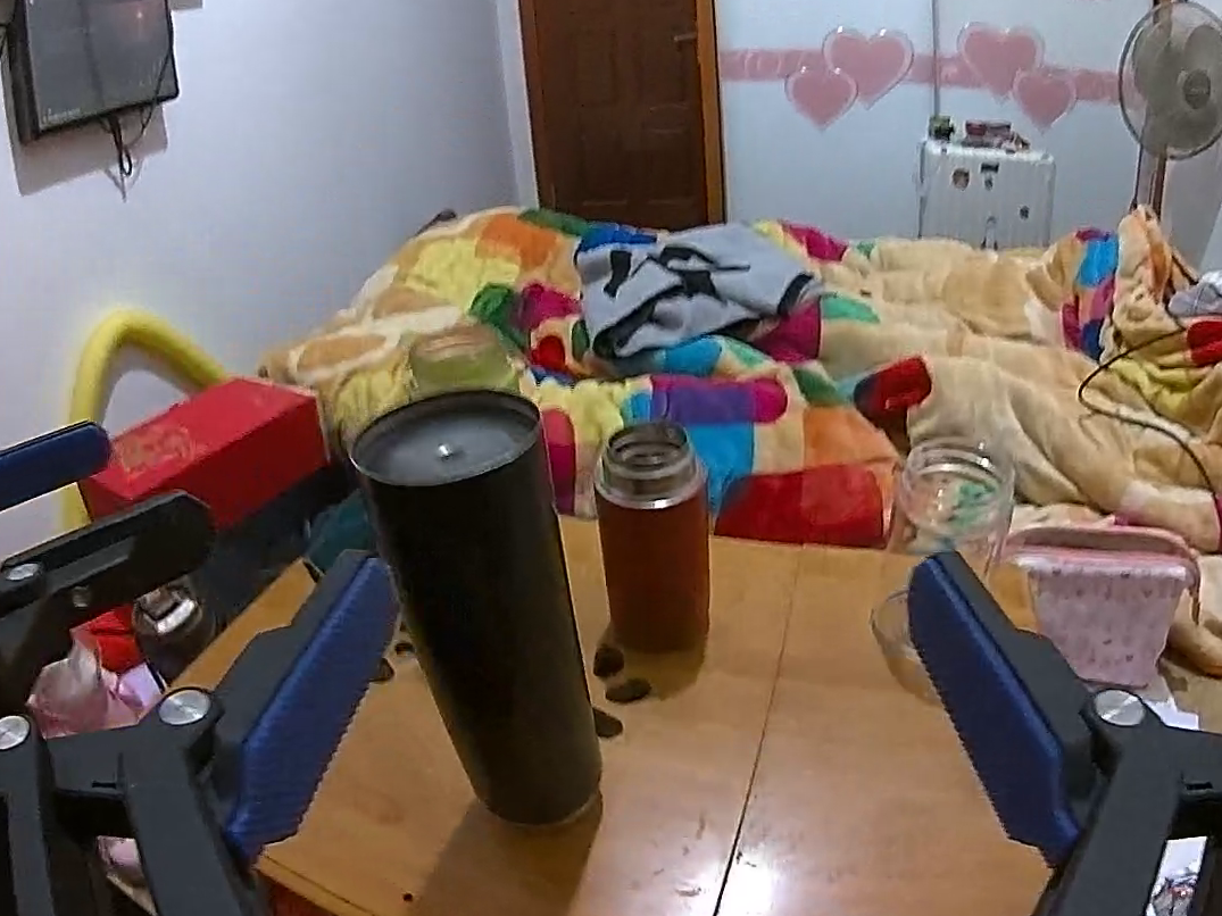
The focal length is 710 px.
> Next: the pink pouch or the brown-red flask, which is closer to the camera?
brown-red flask
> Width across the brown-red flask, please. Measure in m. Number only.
0.058
